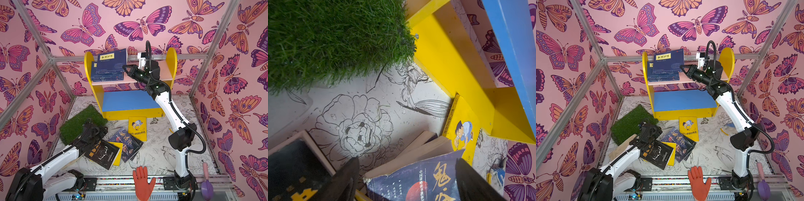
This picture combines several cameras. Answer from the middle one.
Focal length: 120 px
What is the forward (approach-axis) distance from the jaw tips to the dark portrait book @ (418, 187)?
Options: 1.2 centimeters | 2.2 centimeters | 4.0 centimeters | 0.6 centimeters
4.0 centimeters
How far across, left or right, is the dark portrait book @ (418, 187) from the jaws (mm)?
Right by 18 millimeters.
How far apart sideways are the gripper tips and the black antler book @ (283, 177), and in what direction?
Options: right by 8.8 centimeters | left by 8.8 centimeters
left by 8.8 centimeters
